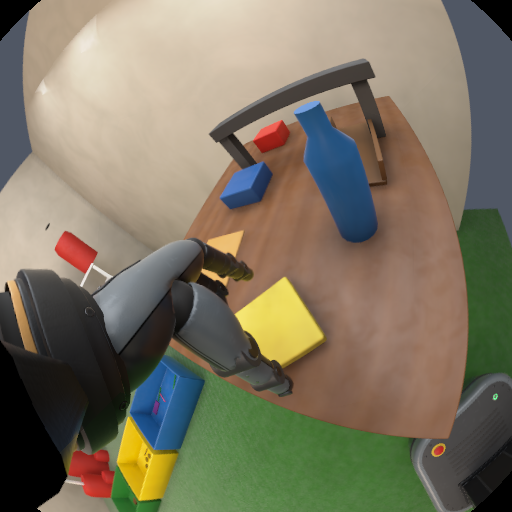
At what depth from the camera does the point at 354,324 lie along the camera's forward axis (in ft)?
0.558

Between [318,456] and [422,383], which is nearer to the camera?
[422,383]

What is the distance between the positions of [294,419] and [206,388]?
0.632 m

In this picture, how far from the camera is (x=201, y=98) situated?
2.071 ft

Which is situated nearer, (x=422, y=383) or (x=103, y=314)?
(x=103, y=314)

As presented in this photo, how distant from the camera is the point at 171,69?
51.0 centimetres

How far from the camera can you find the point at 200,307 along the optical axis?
82mm

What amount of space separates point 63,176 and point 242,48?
266.1 cm

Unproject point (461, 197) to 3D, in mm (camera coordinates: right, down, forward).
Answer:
(932, -265, 543)

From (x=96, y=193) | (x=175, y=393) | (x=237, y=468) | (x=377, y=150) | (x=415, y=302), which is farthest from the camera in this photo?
(x=96, y=193)

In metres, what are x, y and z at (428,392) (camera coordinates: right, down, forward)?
(0.141, 0.111, 0.093)

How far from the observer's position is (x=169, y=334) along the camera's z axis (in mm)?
67

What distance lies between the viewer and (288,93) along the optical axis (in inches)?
10.42

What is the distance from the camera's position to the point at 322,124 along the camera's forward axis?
0.420 ft

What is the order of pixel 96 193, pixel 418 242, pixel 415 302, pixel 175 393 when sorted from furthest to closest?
pixel 96 193 → pixel 175 393 → pixel 418 242 → pixel 415 302

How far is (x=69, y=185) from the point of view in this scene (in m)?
1.733

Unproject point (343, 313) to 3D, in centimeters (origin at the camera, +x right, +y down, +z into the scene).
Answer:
(8.7, 5.8, 18.3)

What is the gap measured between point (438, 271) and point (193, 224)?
0.524 meters

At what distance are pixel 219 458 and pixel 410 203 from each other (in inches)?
56.06

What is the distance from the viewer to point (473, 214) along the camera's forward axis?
64.0cm

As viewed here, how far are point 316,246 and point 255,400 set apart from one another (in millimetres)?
1018

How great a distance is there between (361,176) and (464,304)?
155mm

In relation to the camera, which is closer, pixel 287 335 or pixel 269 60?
pixel 287 335
